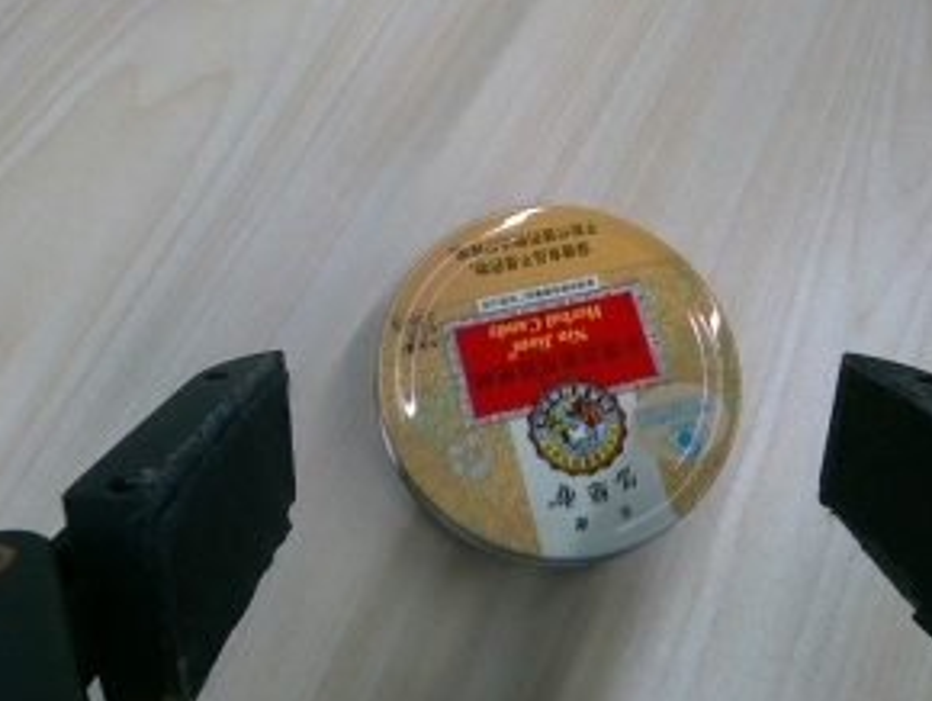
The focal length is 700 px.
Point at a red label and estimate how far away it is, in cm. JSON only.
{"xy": [580, 339], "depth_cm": 13.6}
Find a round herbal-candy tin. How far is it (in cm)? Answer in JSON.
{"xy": [557, 374], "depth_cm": 13.3}
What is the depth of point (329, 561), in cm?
14.3
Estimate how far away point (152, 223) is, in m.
0.162
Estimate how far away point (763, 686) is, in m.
0.142
